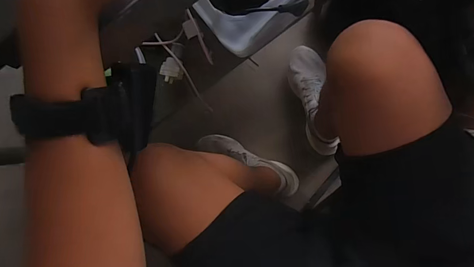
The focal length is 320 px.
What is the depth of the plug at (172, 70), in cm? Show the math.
Endpoints: (167, 57), (181, 79)
Physical span ≈ 5.3 cm
Span in the image = √((181 - 167)² + (79 - 57)²) = 26 px
Distance from the camera = focal length · physical span / span in the image = 320 · 5.3 / 26 = 65.2 cm
